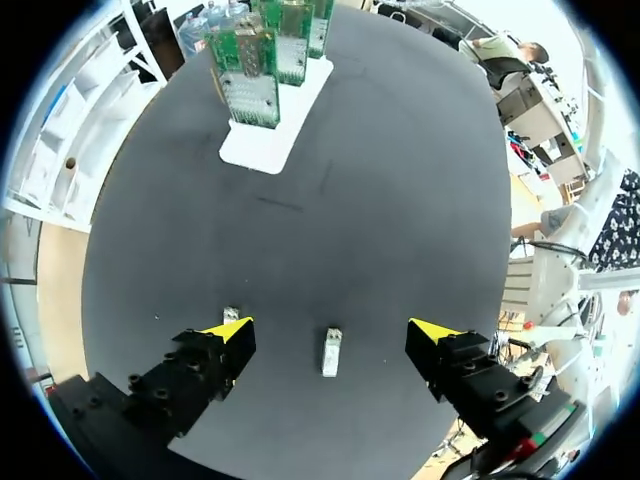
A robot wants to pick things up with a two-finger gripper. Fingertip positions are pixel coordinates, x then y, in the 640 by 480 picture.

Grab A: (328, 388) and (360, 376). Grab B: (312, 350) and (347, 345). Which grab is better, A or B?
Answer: B

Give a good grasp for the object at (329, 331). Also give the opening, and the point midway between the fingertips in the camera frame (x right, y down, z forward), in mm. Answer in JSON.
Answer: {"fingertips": [[312, 352], [346, 352]], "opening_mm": 38, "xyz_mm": [0, 117, 208]}

